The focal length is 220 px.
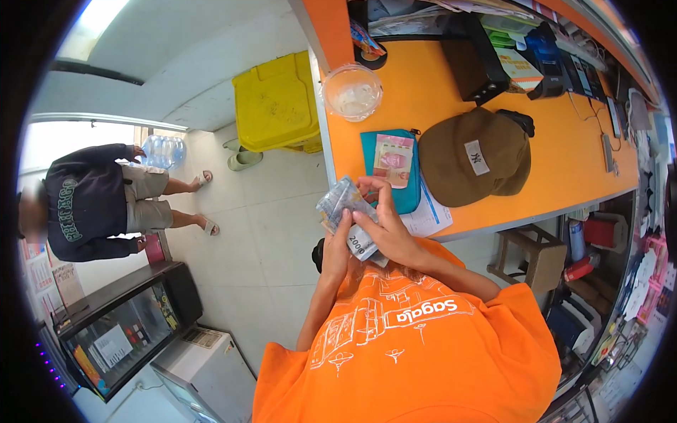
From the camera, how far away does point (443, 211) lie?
389 millimetres

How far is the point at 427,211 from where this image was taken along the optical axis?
1.290ft

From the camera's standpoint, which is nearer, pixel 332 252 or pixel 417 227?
pixel 332 252

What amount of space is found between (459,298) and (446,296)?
0.02 meters

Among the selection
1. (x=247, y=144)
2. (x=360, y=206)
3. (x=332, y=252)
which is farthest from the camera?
(x=247, y=144)

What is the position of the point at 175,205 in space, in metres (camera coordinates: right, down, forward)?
(-1.389, -0.050, 1.463)

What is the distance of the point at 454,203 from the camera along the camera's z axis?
1.246ft

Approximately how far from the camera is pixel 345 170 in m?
0.40

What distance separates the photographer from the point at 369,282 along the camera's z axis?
0.28 meters

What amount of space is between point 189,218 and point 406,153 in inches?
61.71

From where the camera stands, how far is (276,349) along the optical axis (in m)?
0.31

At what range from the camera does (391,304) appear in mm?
254

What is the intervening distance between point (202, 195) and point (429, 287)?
1719mm

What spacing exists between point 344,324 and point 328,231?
12.8 cm

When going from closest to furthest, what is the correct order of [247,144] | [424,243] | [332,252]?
1. [332,252]
2. [424,243]
3. [247,144]

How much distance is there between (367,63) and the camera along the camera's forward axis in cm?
36.2

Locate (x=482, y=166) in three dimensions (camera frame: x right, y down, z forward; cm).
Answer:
(24.6, -7.9, 31.0)

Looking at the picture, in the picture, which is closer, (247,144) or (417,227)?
(417,227)

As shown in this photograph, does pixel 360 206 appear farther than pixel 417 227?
No

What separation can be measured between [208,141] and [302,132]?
1.12 m

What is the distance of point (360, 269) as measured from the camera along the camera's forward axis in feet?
1.12

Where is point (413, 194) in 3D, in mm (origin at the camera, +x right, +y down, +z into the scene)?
(135, -30, 377)

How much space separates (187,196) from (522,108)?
2.02 meters
